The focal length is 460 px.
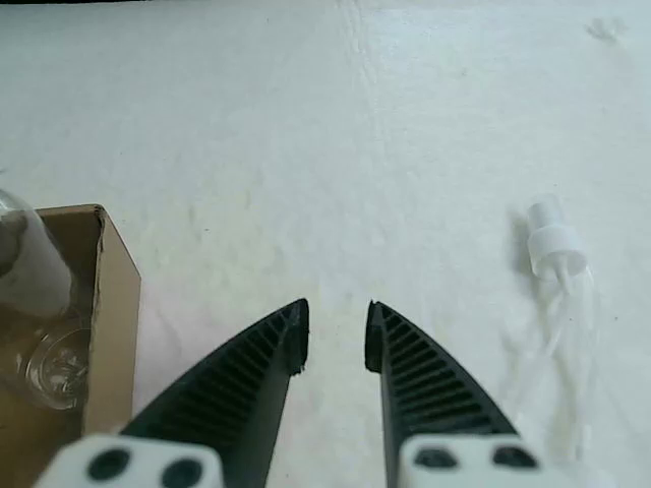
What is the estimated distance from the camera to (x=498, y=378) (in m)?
0.198

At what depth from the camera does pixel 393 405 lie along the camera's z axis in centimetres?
9.2

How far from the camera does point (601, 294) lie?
0.738ft

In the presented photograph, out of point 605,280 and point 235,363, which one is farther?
point 605,280

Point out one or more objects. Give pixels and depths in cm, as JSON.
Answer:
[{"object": "box", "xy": [107, 316], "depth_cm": 15.9}]

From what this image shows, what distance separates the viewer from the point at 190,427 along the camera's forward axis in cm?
8.2

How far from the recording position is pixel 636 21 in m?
0.374

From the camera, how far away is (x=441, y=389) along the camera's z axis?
9.5 cm

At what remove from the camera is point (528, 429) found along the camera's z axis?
187 millimetres

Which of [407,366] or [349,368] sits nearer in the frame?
[407,366]

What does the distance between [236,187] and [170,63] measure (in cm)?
12.2

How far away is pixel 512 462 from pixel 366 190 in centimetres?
19.2

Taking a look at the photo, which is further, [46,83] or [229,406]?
[46,83]

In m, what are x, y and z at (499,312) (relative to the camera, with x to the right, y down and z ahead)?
(0.078, 0.032, 0.216)

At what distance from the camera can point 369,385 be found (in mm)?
193

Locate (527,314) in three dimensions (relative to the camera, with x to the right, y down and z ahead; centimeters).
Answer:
(9.0, 3.3, 21.6)

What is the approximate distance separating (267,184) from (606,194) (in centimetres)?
19.3

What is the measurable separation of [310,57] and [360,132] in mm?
81
